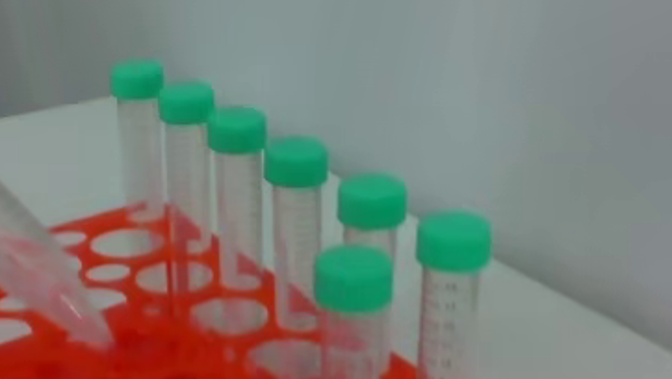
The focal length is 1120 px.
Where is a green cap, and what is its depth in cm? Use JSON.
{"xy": [355, 275], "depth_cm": 28.9}
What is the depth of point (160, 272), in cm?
44.4
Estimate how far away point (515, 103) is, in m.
0.53
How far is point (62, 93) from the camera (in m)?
0.90
